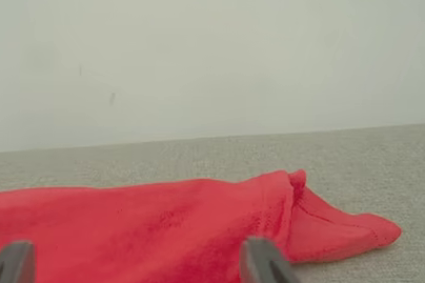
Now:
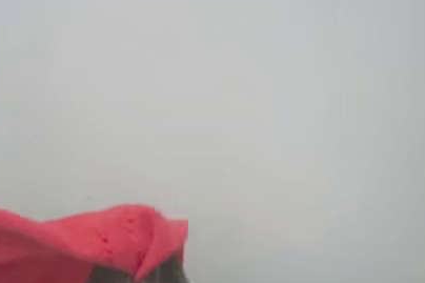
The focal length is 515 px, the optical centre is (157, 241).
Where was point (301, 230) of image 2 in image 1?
[341, 61]
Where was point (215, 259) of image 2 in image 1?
[258, 114]
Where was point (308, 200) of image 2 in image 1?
[344, 24]
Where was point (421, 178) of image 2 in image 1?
out of view
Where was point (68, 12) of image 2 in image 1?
out of view
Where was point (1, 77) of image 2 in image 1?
out of view
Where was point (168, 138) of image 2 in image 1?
out of view
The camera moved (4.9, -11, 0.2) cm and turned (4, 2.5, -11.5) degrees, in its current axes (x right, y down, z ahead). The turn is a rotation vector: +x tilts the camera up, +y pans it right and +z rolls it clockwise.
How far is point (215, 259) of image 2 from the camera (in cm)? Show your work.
In image 1: (258, 114)
Lens distortion: small
Without the rotation = (258, 114) rotated by (-4, -2.5, 11.5) degrees = (253, 172)
Parallax in y = 172 - 259 = -87 px
Pixels from centre = 172 - 241 = -69 px
Depth = (focal length * move down - pixels from centre * move ahead) / parallax = (515 * (-11) - (-69) * 0.2) / (-87) = (-5665 - (-13.8)) / (-87) = -5651.2 / (-87) = 65.0 cm
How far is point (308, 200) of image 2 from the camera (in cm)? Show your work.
In image 1: (344, 24)
Lens distortion: small
Without the rotation = (344, 24) rotated by (-4, -2.5, 11.5) degrees = (349, 105)
Parallax in y = 105 - 200 = -95 px
Pixels from centre = 105 - 241 = -136 px
Depth = (focal length * move down - pixels from centre * move ahead) / parallax = (515 * (-11) - (-136) * 0.2) / (-95) = (-5665 - (-27.2)) / (-95) = -5637.8 / (-95) = 59.3 cm
